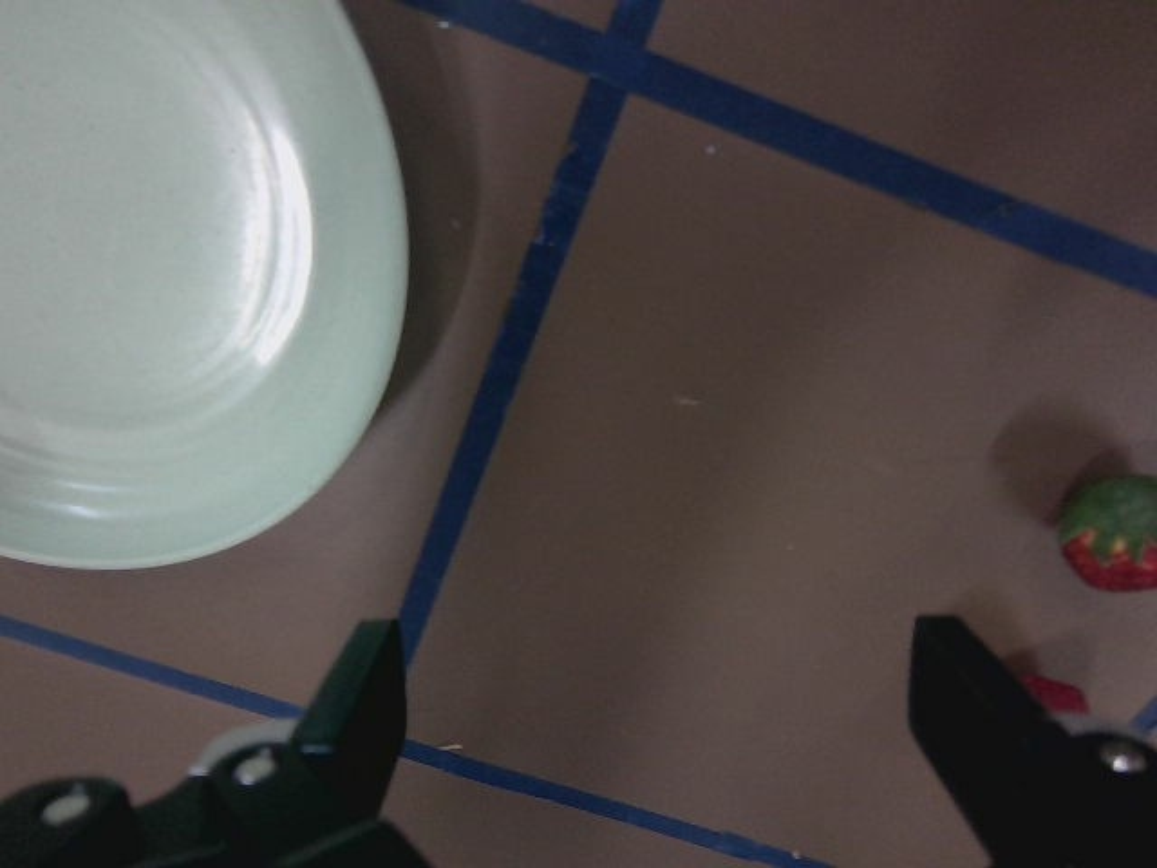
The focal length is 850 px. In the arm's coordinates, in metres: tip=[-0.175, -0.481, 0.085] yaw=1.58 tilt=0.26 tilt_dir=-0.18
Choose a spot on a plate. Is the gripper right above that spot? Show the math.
Plate: pixel (203, 217)
Going straight down, the gripper lands at: (654, 434)
Gap right in the picture: about -0.111 m
Gap up in the picture: about 0.062 m
Picture right, in the arm's axes = (cos(yaw), sin(yaw)) = (cos(1.58), sin(1.58)) = (-0.009, 1.000)
Picture up, in the arm's axes = (-sin(yaw), cos(yaw)) = (-1.000, -0.009)
Move = gap right * picture right + gap up * picture up = -0.111 * (-0.009, 1.000) + 0.062 * (-1.000, -0.009) = (-0.061, -0.112) m
Target = tip + move = (-0.175, -0.481) + (-0.061, -0.112) = (-0.236, -0.593) m
Length of the move = sqrt((-0.061)^2 + (-0.112)^2) = 0.128 m
Lined up (within 0.02 m)? 0.128 >= 0.02, so no
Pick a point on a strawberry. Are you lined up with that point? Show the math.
Strawberry: pixel (1110, 516)
Going straight down, the gripper lands at: (654, 434)
Gap right in the picture: about 0.120 m
Gap up in the picture: about -0.016 m
Picture right, in the arm's axes = (cos(yaw), sin(yaw)) = (cos(1.58), sin(1.58)) = (-0.009, 1.000)
Picture up, in the arm's axes = (-sin(yaw), cos(yaw)) = (-1.000, -0.009)
Move = gap right * picture right + gap up * picture up = 0.120 * (-0.009, 1.000) + (-0.016) * (-1.000, -0.009) = (0.015, 0.120) m
Target = tip + move = (-0.175, -0.481) + (0.015, 0.120) = (-0.160, -0.361) m
Length of the move = sqrt(0.015^2 + 0.120^2) = 0.121 m
Lined up (within 0.02 m)? 0.121 >= 0.02, so no
